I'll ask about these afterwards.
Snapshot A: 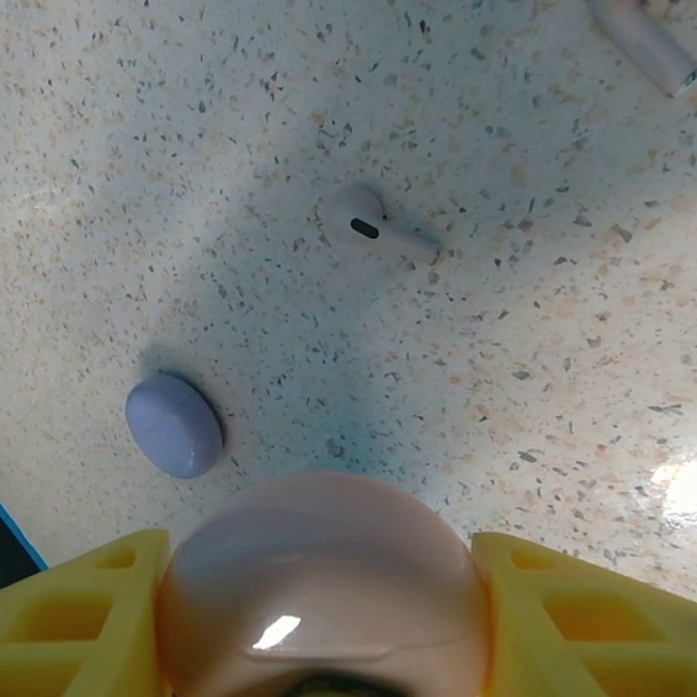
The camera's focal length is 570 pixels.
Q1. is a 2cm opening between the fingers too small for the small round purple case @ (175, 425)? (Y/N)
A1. Y

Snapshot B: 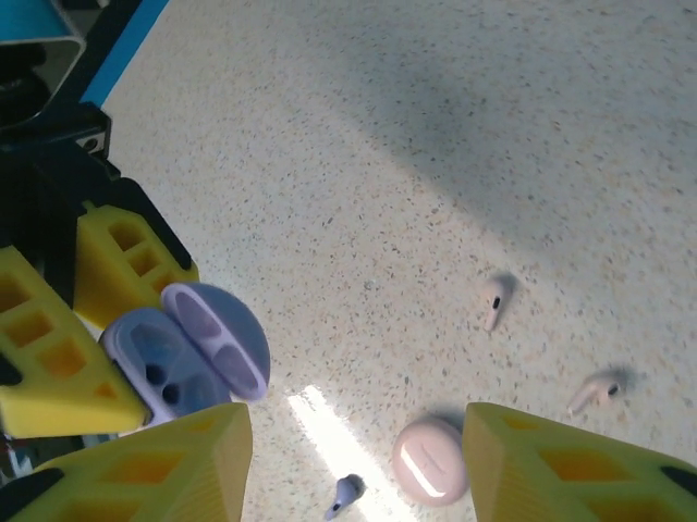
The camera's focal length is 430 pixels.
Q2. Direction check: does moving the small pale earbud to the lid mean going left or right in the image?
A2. left

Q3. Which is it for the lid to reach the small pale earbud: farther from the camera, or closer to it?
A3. farther

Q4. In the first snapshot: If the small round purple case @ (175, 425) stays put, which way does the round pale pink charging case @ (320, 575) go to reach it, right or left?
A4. left

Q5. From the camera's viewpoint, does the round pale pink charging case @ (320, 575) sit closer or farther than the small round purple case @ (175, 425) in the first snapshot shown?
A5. closer

